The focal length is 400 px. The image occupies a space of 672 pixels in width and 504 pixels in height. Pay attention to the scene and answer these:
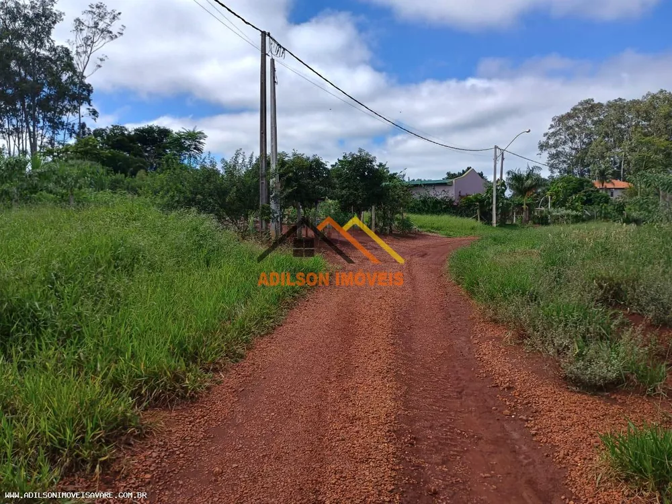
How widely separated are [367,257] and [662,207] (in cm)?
644

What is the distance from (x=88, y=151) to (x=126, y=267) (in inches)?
916

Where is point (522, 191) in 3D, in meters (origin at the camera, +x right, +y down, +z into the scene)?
(13.84, -4.46, 29.42)

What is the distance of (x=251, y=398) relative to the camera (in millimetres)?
3412

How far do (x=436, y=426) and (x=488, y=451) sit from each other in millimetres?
416

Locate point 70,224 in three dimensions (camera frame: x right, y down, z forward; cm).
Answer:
(-460, -47, 687)

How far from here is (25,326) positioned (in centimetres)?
378

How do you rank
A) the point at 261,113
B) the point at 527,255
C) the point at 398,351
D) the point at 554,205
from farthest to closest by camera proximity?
the point at 554,205, the point at 261,113, the point at 527,255, the point at 398,351

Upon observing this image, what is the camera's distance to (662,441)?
237cm

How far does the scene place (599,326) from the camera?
417 centimetres

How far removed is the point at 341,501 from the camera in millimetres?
2281

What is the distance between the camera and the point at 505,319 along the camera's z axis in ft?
16.7

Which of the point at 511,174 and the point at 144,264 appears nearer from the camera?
the point at 144,264

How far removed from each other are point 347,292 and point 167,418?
4305 mm

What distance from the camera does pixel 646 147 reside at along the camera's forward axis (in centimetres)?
3216

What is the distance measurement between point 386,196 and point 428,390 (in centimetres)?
1431

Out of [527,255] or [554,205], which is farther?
[554,205]

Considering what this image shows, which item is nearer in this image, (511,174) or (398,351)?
(398,351)

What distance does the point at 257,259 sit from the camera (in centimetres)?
771

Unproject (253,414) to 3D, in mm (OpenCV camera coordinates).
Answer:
(-660, 1301, 3178)

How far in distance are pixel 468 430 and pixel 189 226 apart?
6637mm

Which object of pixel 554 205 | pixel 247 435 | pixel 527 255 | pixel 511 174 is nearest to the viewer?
pixel 247 435

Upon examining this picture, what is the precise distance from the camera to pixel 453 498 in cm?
236
